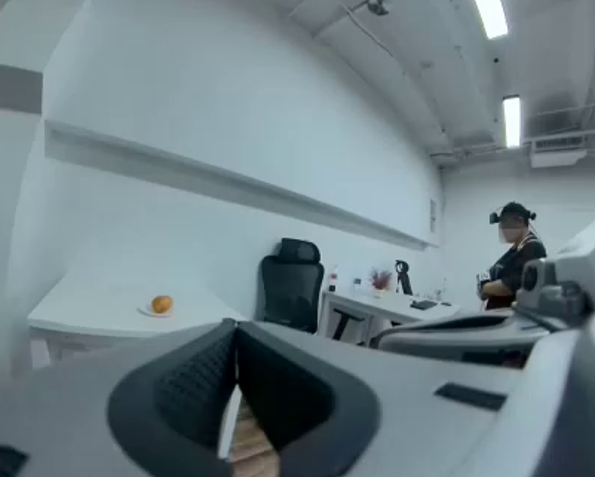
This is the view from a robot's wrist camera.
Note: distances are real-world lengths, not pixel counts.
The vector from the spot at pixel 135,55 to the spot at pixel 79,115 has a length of 44.3 cm.
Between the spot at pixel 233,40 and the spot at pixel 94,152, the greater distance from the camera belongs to the spot at pixel 233,40.
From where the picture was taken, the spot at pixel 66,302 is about 48.9 cm away.
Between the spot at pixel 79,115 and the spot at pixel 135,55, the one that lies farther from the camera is the spot at pixel 135,55.
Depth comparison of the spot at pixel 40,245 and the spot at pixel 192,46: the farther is the spot at pixel 192,46.
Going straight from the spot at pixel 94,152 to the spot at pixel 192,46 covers 83.4 cm.
